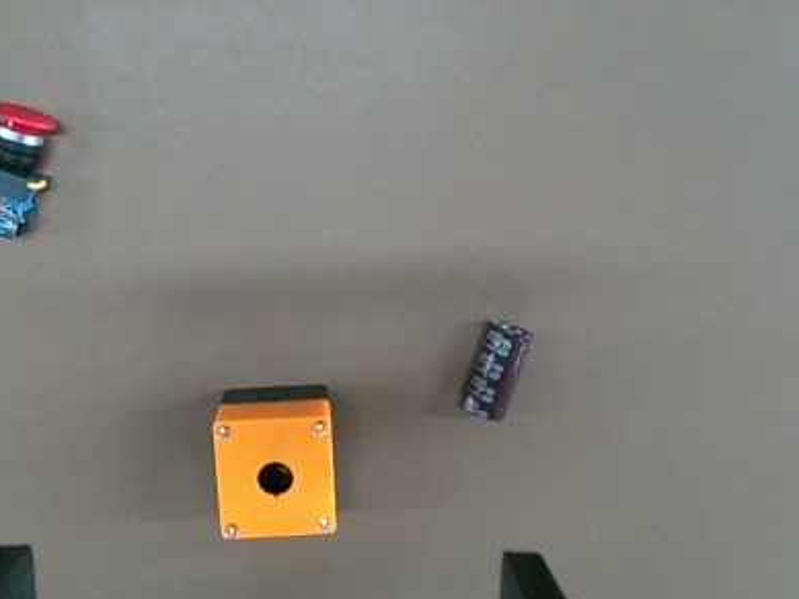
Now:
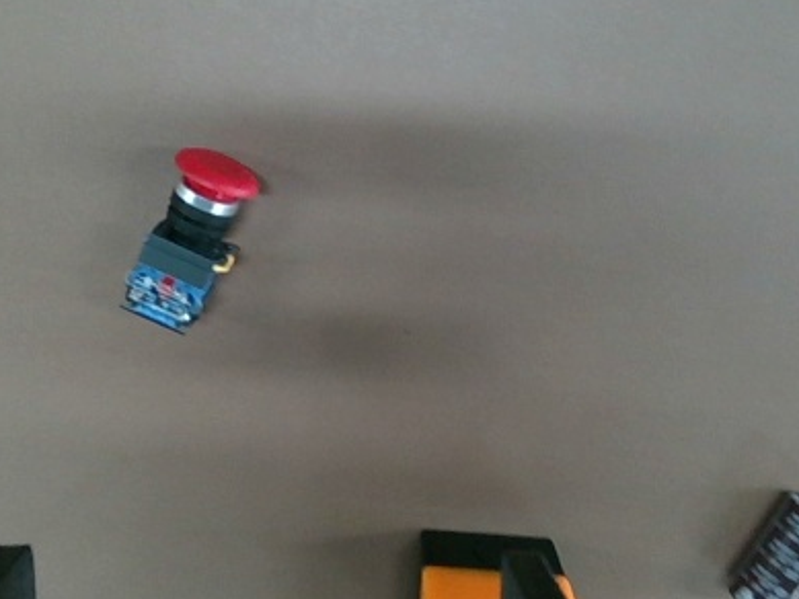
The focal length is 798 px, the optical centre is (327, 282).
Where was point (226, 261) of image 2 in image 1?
[40, 183]
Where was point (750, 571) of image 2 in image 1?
[471, 383]
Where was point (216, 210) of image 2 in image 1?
[27, 141]
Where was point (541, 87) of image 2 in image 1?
[249, 34]
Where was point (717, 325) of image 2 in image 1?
[409, 195]
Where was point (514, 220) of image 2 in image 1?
[248, 133]
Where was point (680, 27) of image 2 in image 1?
out of view
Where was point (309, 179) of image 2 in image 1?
[95, 119]
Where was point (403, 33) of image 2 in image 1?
[147, 7]
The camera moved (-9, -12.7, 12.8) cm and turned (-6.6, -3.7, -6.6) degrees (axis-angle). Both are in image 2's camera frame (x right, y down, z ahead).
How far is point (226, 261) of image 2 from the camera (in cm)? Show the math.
Match in image 1: (40, 183)
Lens distortion: small
Without the rotation = (40, 183) rotated by (6.6, 3.7, 6.6) degrees = (109, 61)
Disparity in y = 61 - 261 = -200 px
Pixels from centre = 61 - 282 = -221 px
Depth = (focal length * move down - pixels from centre * move ahead) / disparity = (798 * (-12.7) - (-221) * 12.8) / (-200) = (-10134.6 - (-2828.8)) / (-200) = -7305.8 / (-200) = 36.5 cm
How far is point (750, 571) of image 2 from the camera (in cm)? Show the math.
Match in image 1: (471, 383)
Lens distortion: small
Without the rotation = (471, 383) rotated by (6.6, 3.7, 6.6) degrees = (516, 310)
Disparity in y = 310 - 571 = -261 px
Pixels from centre = 310 - 282 = 28 px
Depth = (focal length * move down - pixels from centre * move ahead) / disparity = (798 * (-12.7) - 28 * 12.8) / (-261) = (-10134.6 - 358.4) / (-261) = -10493 / (-261) = 40.2 cm
